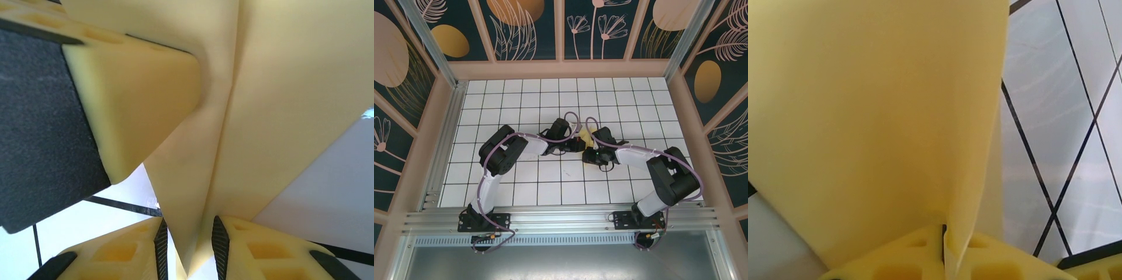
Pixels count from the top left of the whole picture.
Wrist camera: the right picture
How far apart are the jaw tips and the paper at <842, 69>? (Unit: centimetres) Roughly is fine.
6 cm
